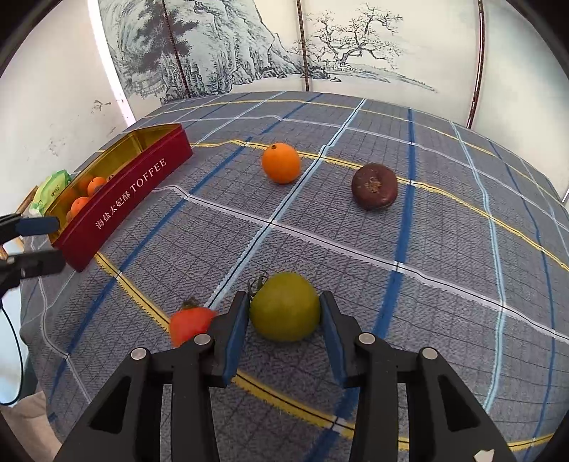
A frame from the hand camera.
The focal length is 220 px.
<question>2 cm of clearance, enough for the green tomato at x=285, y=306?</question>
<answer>no</answer>
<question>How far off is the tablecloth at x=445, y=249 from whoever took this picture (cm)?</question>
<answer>14.3</answer>
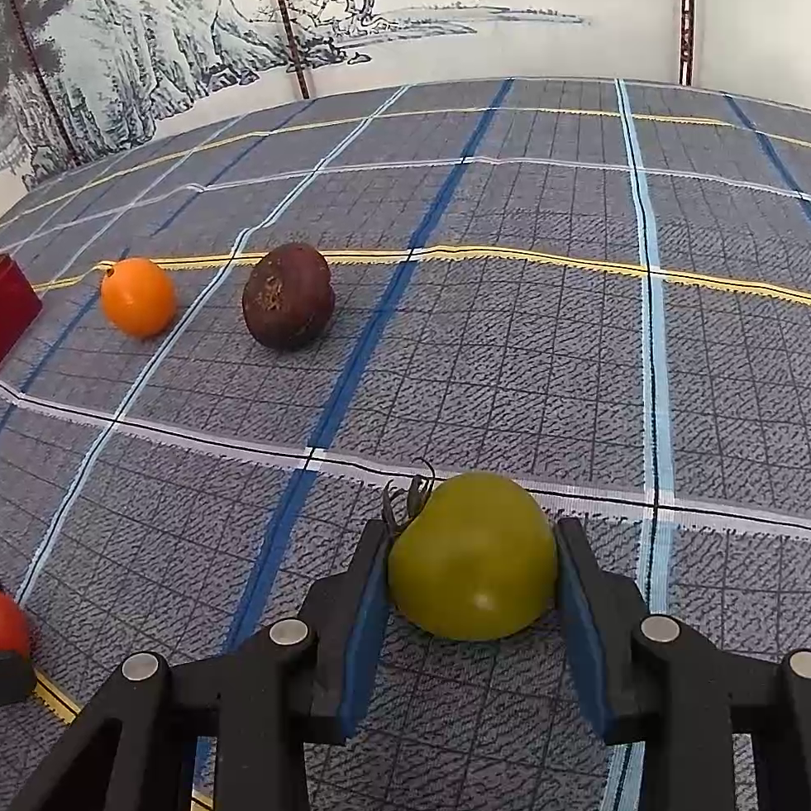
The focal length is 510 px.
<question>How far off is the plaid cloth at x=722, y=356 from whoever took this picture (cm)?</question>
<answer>16.4</answer>
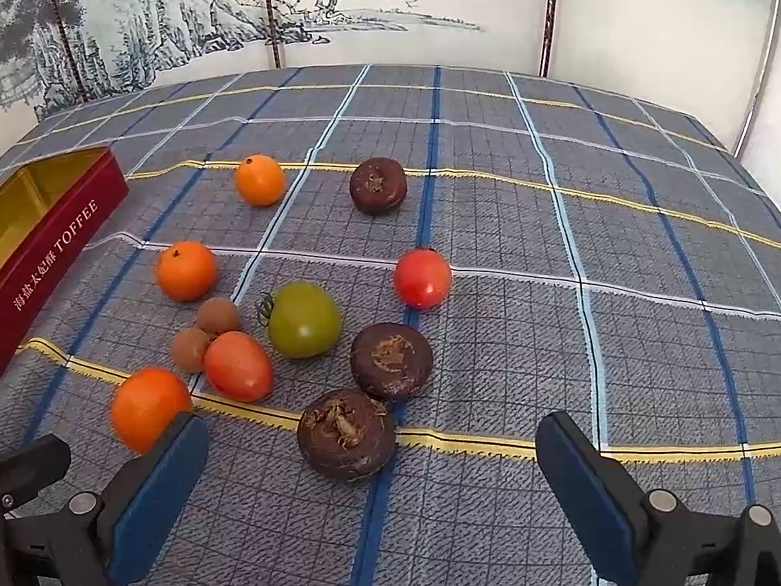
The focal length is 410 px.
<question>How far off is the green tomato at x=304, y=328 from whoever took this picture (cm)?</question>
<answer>18.6</answer>
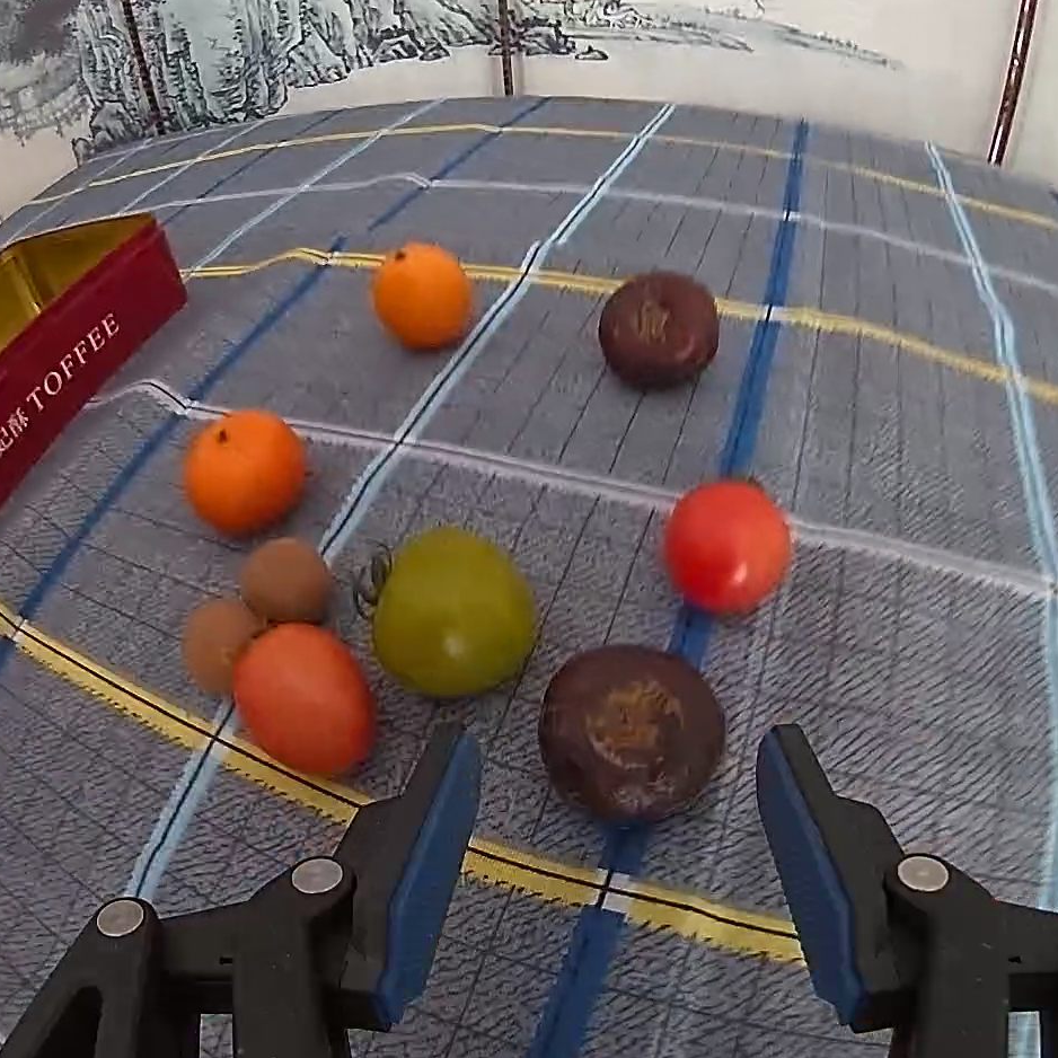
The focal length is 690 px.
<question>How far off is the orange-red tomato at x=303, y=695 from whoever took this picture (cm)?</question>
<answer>13.1</answer>
